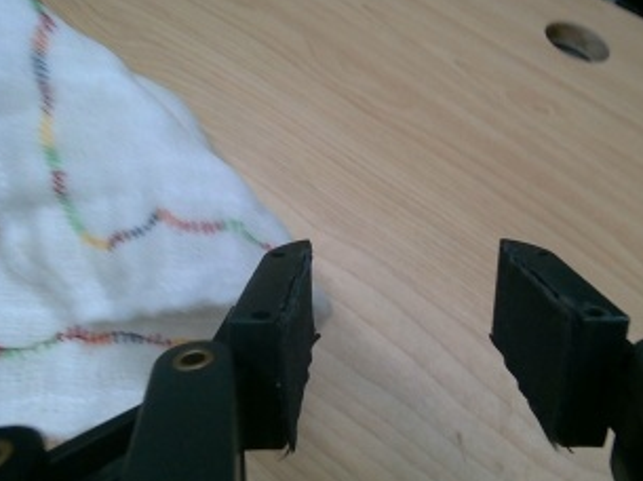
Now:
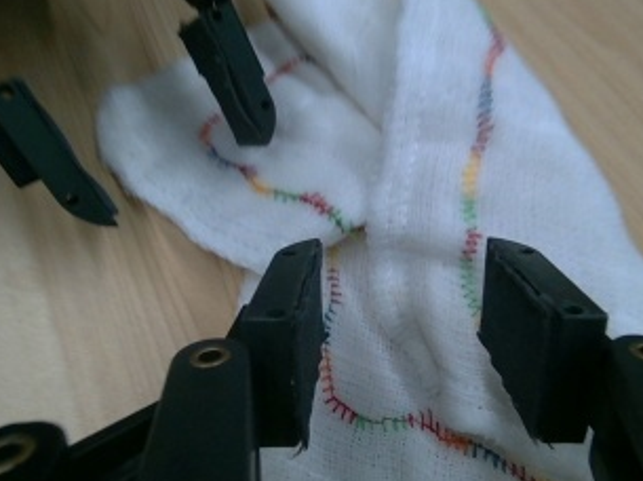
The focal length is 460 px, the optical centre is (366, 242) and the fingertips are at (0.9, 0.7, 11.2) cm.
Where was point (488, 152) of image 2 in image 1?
[56, 109]
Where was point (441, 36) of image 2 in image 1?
out of view
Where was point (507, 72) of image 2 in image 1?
[60, 42]
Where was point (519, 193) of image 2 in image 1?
[88, 131]
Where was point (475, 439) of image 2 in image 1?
[117, 330]
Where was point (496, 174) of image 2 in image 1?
[65, 122]
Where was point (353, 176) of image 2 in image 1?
out of view
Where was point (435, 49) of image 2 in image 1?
out of view
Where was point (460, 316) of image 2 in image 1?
[65, 238]
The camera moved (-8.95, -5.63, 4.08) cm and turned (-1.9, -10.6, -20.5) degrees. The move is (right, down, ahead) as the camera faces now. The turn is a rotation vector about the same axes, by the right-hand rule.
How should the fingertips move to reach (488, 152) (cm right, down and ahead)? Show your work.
In image 1: (56, 109)
Lens distortion: small
Corrected for the turn = (56, 109) rotated by (1.9, 10.6, 20.5) degrees = (224, 26)
Parallax in x = 224 - 488 = -264 px
Pixels from centre = 224 - 366 = -142 px
Depth = (focal length * move right - pixels from centre * move ahead) / parallax = (460 * (-8.95) - (-142) * 4.08) / (-264) = (-4117 - (-579.36)) / (-264) = -3537.64 / (-264) = 13.4 cm
Right of the camera = (x - centre x) * depth / focal length = (488 - 366) * 13.4 / 460 = 3.6 cm
Down from the camera = (y - centre y) * depth / focal length = (152 - 242) * 13.4 / 460 = -2.6 cm
Offset = (right, down, depth) - fingertips = (3.6, -2.6, 13.4) - (0.9, 0.7, 11.2) = (2.7, -3.3, 2.2) cm
Would closing now pinch that exact spot? no
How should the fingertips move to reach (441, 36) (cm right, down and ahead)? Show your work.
In image 1: out of view, so can't triangulate
Estimated depth ≈ 13.6 cm
Right of the camera = (x - centre x) * depth / focal length = (441 - 366) * 13.6 / 460 = 2.2 cm
Down from the camera = (y - centre y) * depth / focal length = (36 - 242) * 13.6 / 460 = -6.1 cm
Offset = (right, down, depth) - fingertips = (2.2, -6.1, 13.6) - (0.9, 0.7, 11.2) = (1.3, -6.8, 2.4) cm
Would closing now pinch that exact spot? no
